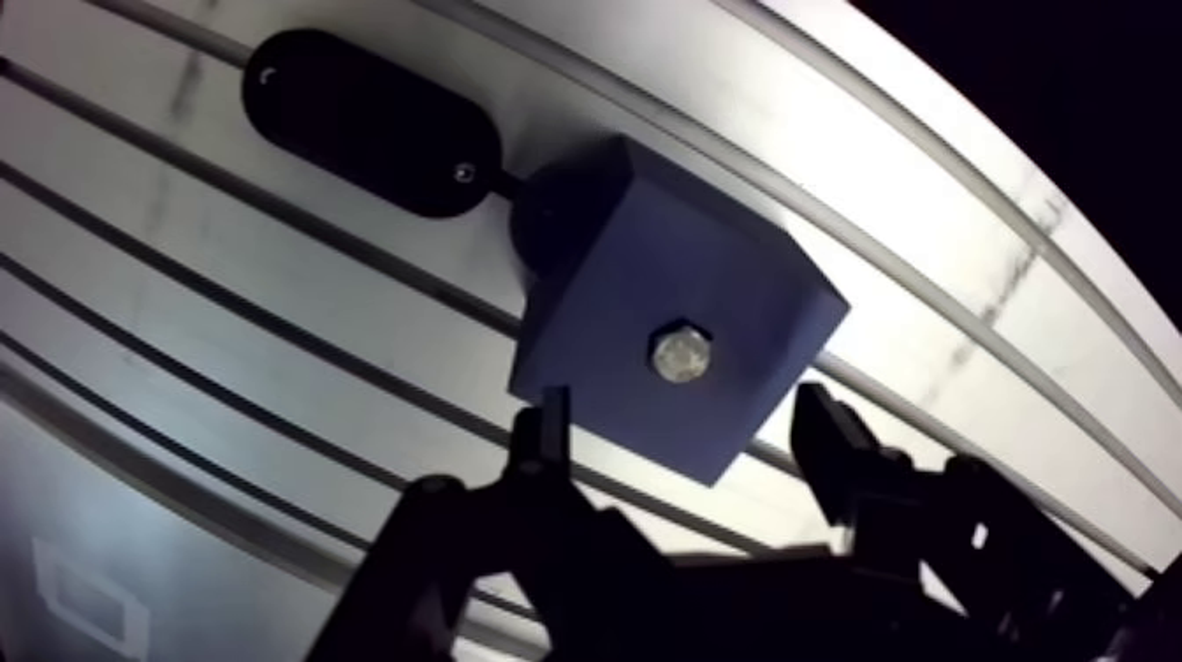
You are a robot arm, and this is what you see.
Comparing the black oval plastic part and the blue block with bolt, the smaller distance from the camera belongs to the blue block with bolt.
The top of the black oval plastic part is 1.8 cm above the table.
